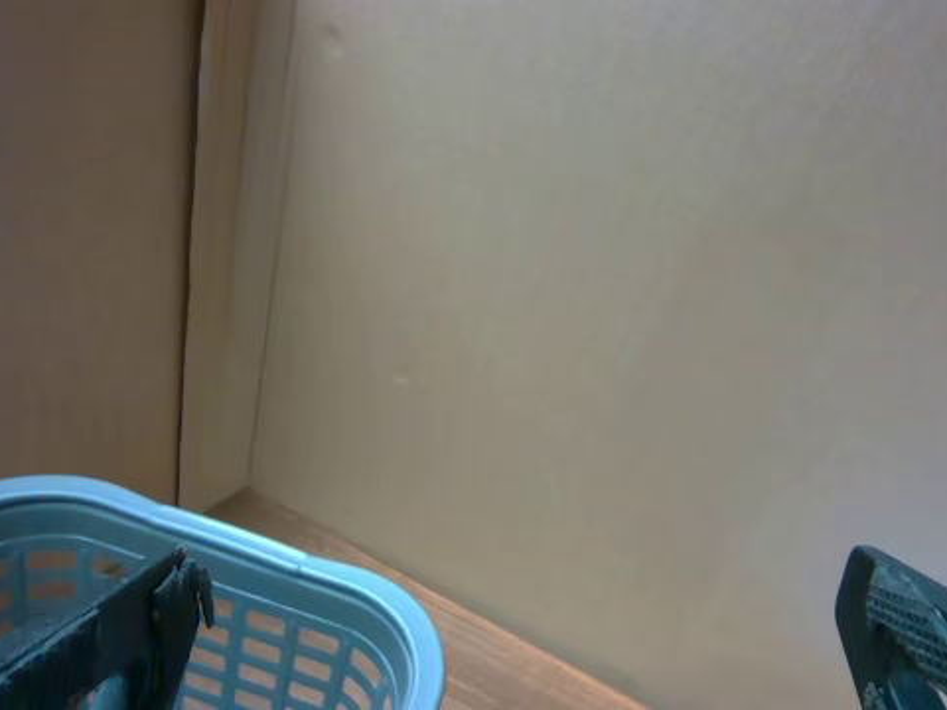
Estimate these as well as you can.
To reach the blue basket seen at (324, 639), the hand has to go left.
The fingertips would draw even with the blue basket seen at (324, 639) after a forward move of 22 centimeters.
